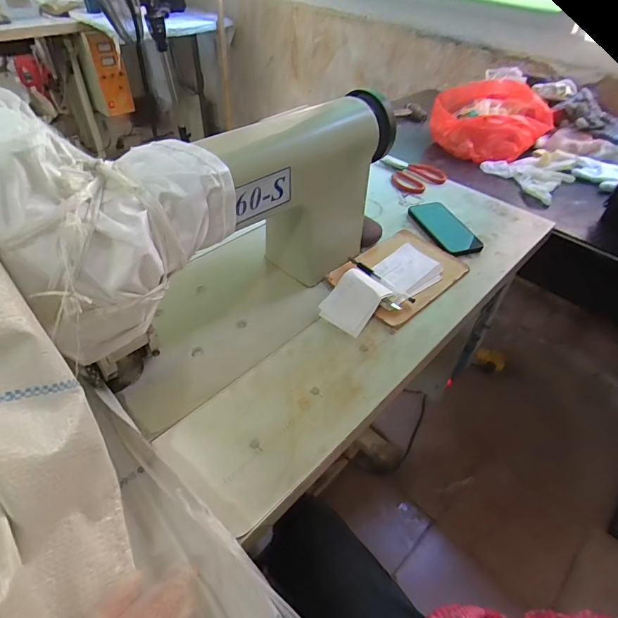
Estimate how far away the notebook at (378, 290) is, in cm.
63.1
